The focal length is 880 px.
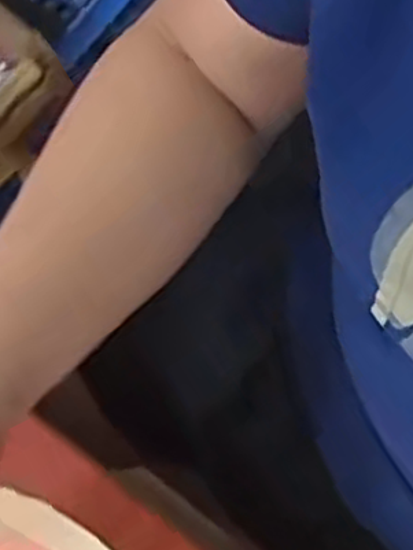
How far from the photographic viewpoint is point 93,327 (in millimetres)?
378

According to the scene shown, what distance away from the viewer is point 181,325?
0.51 m

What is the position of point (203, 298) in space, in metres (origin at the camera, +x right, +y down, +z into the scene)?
(-0.001, 0.014, 0.513)

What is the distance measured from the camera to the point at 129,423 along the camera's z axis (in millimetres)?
508

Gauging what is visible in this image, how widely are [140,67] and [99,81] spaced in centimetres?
2.0

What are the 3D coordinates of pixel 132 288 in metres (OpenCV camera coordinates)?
(-0.033, 0.006, 0.398)

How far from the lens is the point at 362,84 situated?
0.30 m

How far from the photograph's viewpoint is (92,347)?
379mm

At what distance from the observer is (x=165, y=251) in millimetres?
407

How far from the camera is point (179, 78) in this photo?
1.301ft

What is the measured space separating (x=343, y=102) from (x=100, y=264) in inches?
5.28

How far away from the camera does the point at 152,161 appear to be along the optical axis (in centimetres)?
39.9

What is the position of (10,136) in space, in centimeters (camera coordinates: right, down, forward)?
(-9.6, -6.8, 44.8)

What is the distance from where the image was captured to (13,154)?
461 millimetres
